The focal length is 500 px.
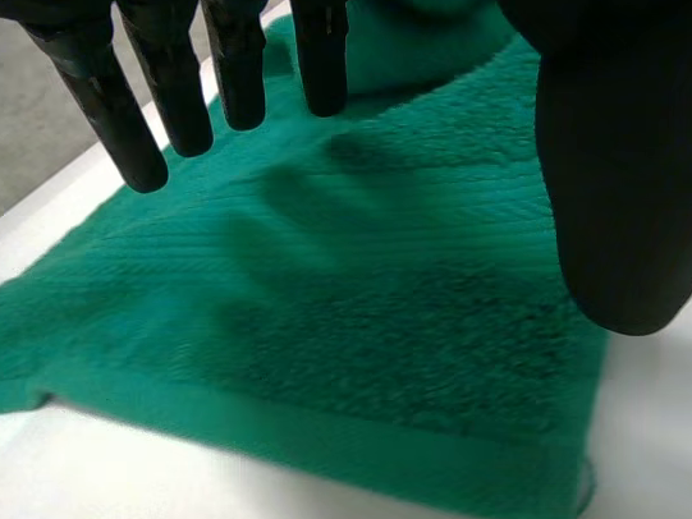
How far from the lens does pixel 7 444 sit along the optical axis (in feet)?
0.671

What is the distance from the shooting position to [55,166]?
2.234 feet

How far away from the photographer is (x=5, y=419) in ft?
0.716

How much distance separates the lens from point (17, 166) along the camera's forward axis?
2.134 feet

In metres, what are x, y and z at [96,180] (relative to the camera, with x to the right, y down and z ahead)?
(-0.242, -0.076, 0.483)

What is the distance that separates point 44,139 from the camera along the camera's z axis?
669 mm

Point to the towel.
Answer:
(370, 317)

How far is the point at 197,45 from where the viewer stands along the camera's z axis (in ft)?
2.629

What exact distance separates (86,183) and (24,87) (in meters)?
0.266

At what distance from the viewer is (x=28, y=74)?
2.130 ft

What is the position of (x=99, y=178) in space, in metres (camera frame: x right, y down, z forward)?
(-0.241, -0.079, 0.486)

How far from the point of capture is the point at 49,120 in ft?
2.201
